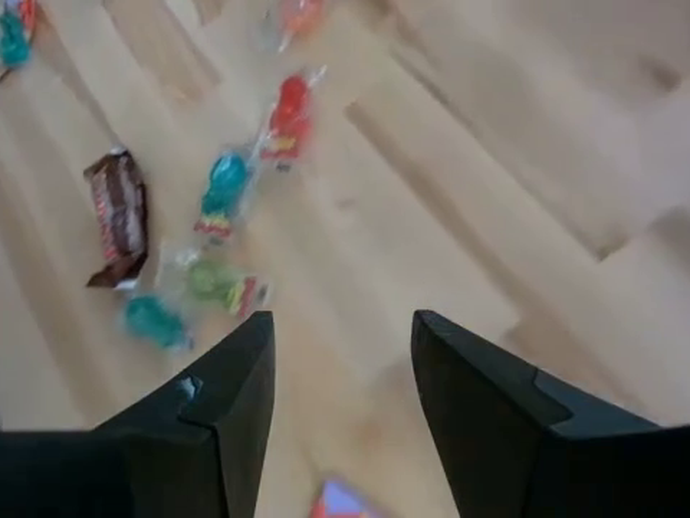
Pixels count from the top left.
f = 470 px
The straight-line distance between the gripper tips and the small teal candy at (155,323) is 20.7 cm.
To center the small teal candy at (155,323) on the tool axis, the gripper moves 10.6 cm to the left and 8.2 cm down.
